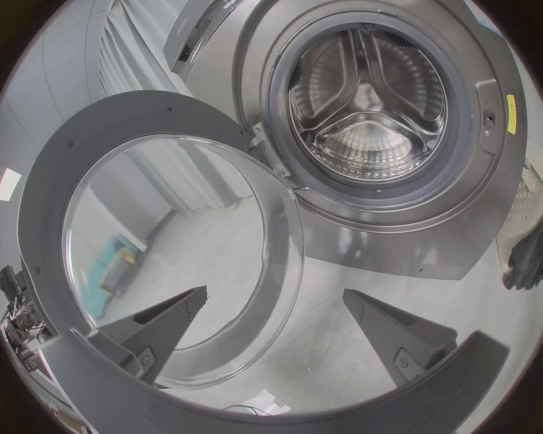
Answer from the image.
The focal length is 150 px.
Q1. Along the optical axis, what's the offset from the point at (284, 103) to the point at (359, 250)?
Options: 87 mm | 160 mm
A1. 160 mm

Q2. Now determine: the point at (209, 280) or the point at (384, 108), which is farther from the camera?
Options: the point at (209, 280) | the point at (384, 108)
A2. the point at (209, 280)

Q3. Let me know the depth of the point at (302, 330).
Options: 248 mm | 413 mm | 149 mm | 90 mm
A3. 413 mm

